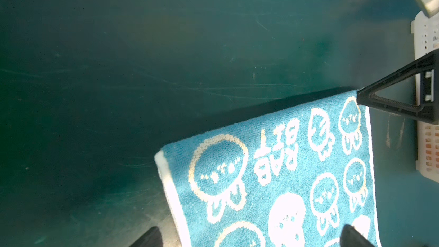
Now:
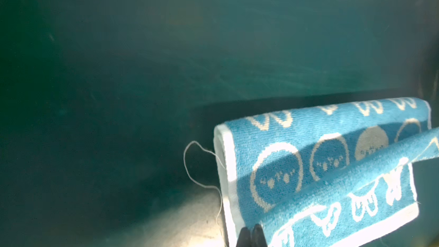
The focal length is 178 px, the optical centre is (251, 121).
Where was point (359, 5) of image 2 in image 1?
[335, 74]
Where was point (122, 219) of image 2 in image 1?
out of view
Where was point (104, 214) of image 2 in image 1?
out of view
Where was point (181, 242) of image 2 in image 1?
out of view
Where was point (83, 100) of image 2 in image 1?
[61, 224]
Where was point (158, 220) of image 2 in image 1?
out of view
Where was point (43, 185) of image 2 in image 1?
out of view
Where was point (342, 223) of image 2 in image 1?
out of view
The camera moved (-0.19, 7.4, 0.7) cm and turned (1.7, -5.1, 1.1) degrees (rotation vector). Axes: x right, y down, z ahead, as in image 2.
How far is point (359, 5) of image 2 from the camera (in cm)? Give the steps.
Same point in image 1: (335, 74)
Lens distortion: small, but non-square pixels can throw off triangulation
Depth ~ 20.2 cm
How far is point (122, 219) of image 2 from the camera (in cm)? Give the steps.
Same point in image 1: out of view, so can't triangulate
Depth ~ 11.3 cm
